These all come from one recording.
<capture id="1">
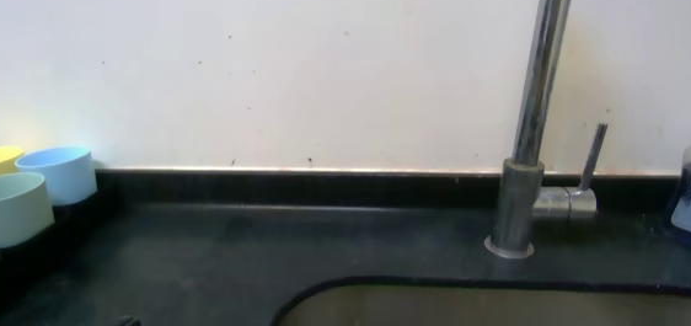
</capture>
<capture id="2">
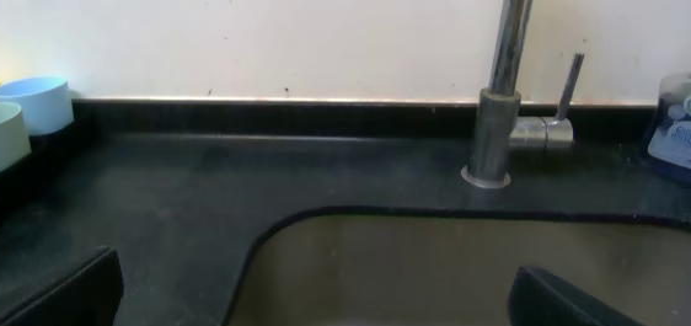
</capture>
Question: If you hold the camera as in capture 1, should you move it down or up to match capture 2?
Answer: down

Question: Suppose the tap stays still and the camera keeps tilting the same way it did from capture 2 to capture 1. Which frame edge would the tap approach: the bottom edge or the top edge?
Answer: the bottom edge

